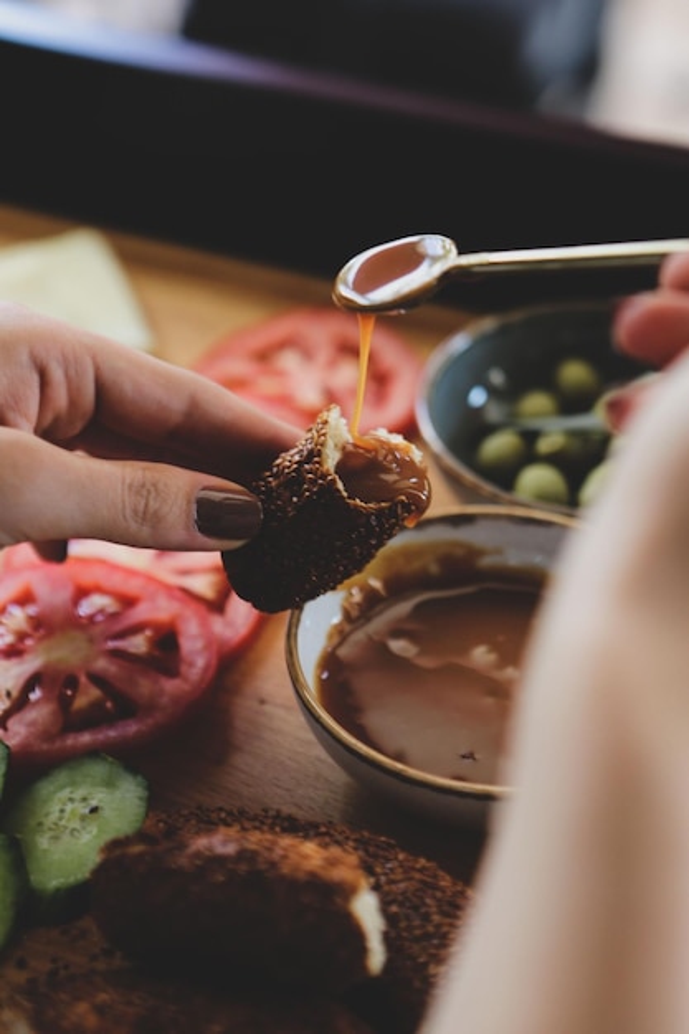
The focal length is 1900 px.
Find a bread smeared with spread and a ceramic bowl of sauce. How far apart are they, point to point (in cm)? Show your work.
Bread smeared with spread: pixel (327, 512), depth: about 51.9 cm
Ceramic bowl of sauce: pixel (428, 658), depth: about 55.4 cm
Gap across the image: about 5.1 cm
Depth gap = 55.4 - 51.9 = 3.5 cm
Distance = sqrt(gap across the image^2 + depth gap^2) = sqrt(5.1^2 + 3.5^2) = 6.2 cm
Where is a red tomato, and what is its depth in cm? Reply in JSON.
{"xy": [318, 369], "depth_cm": 73.4}
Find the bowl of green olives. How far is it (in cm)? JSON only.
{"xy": [526, 405], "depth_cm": 69.1}
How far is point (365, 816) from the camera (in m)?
0.55
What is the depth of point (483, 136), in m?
0.73
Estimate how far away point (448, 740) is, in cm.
52.9
